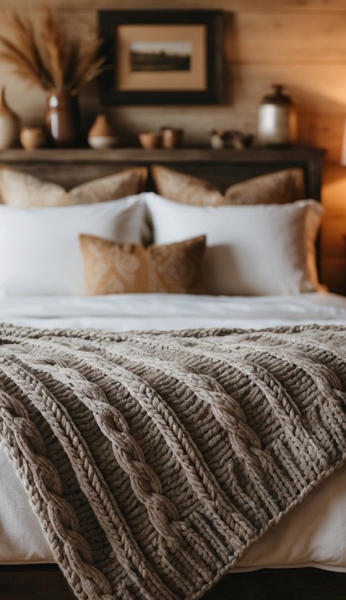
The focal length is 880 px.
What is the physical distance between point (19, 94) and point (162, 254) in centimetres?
132

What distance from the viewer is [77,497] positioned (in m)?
1.83

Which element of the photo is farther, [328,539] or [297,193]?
[297,193]

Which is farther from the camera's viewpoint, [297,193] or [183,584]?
[297,193]

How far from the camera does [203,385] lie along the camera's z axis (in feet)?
6.32

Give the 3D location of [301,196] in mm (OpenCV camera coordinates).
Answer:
(549, -445, 3778)

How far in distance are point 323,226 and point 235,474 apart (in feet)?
7.96

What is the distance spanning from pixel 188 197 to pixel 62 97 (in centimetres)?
73

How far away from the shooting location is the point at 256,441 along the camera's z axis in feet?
6.25

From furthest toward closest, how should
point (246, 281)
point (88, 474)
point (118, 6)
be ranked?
point (118, 6)
point (246, 281)
point (88, 474)

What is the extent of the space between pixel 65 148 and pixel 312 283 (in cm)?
125

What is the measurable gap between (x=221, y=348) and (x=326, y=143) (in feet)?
6.98

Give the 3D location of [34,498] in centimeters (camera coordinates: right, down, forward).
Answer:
(-28, 39, 178)

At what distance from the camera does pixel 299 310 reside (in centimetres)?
296

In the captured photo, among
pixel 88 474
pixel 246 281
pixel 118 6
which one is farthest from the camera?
pixel 118 6

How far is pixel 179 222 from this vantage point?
342 cm

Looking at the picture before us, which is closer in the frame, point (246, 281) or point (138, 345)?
point (138, 345)

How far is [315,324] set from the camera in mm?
2593

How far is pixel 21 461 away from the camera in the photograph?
1.78m

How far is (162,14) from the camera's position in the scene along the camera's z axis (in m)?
3.92

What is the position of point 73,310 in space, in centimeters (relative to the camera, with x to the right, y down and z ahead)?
(-33, 3, 288)

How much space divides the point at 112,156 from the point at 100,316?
45.8 inches

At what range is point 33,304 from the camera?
3.02 metres
